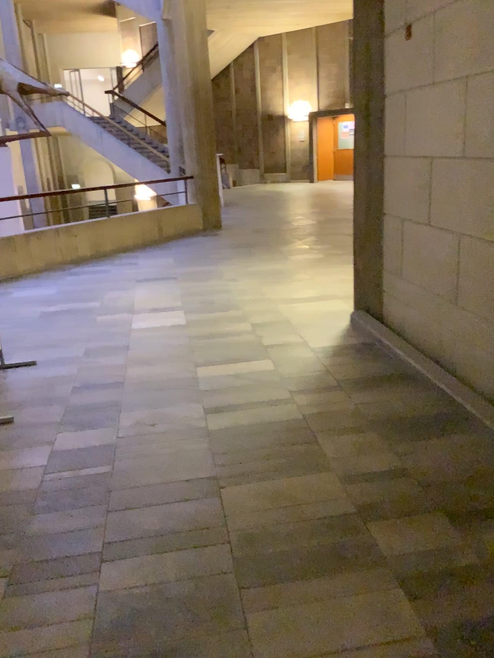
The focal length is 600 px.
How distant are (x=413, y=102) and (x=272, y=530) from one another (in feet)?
9.12

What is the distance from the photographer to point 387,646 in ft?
5.48

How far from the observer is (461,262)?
3.30 metres

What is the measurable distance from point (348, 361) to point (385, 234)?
3.68 ft

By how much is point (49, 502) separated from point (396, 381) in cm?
197

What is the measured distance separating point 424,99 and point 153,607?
308 cm

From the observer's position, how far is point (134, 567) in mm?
2057

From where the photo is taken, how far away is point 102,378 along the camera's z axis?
378cm

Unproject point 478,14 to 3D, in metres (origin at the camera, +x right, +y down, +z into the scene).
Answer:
(1.12, -1.53, 2.90)

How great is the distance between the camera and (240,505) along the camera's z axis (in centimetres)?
238

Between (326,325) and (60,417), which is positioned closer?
(60,417)

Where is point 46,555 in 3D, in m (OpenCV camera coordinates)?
(-0.71, 0.80, 2.14)

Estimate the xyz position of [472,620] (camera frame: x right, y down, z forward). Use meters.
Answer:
(0.65, 0.85, 1.74)

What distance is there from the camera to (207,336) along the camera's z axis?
4465 mm

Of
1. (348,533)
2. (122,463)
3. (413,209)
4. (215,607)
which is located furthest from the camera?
(413,209)

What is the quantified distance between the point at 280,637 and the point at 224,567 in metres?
0.37

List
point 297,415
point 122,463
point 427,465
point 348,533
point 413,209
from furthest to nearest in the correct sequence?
point 413,209 → point 297,415 → point 122,463 → point 427,465 → point 348,533

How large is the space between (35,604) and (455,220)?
108 inches

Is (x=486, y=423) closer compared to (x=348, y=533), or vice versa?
(x=348, y=533)

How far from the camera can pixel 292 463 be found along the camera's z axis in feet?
8.73

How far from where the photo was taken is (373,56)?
4124 millimetres

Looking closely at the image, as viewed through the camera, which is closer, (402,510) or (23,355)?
(402,510)

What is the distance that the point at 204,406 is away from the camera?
10.8ft
